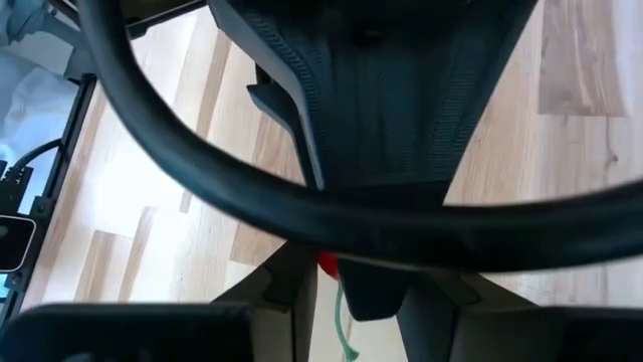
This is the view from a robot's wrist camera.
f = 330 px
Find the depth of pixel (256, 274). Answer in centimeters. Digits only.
7.0
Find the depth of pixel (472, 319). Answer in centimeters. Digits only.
5.4
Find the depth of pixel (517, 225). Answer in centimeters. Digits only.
3.6
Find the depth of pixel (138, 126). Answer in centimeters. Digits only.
4.6
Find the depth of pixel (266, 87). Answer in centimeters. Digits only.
11.8
